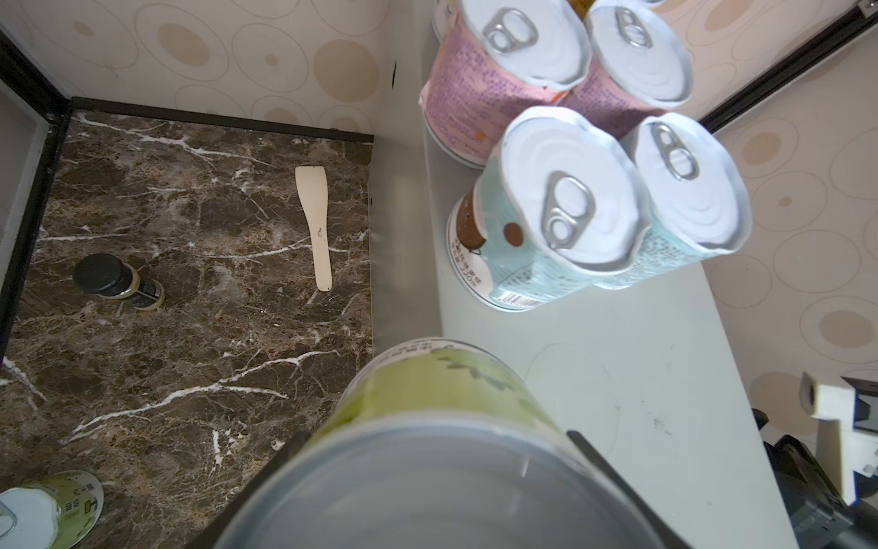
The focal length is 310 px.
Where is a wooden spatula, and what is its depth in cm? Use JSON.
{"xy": [315, 223], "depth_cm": 51.1}
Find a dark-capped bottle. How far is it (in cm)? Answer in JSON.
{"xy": [116, 282], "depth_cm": 32.9}
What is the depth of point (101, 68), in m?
0.45
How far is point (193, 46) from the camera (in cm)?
44.0
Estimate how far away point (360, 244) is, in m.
0.53
